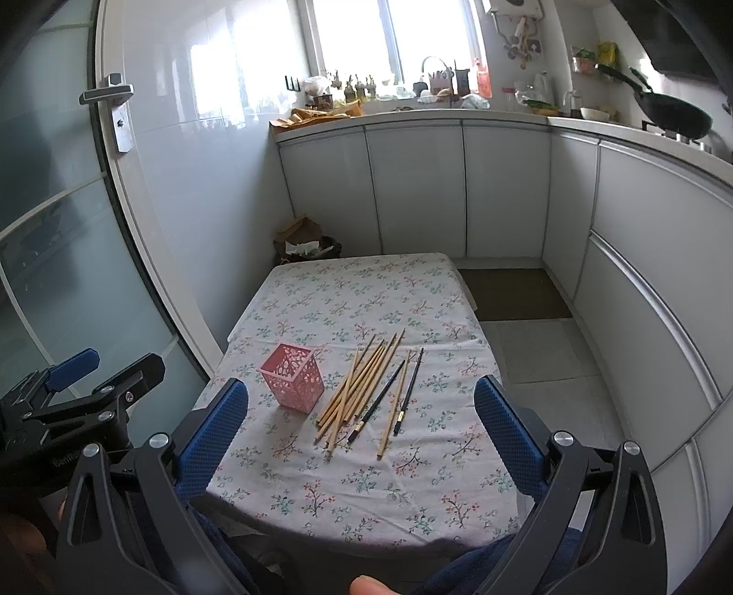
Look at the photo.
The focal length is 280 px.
The additional distance from the camera to the pink perforated square holder at pixel (293, 383), beyond the floral tablecloth at pixel (366, 480), is 6.4 cm.
The additional distance from the camera to the surface at (351, 155), beyond the surface at (211, 430), is 100.1 cm.
From the viewpoint of this photo, the surface at (201, 378) is 56.4 cm away.
The distance from the surface at (345, 307) to the floral tablecloth at pixel (366, 480) is 44.0 cm.
In this image, the surface at (444, 249) is behind the surface at (265, 233) by roughly 20.7 cm.
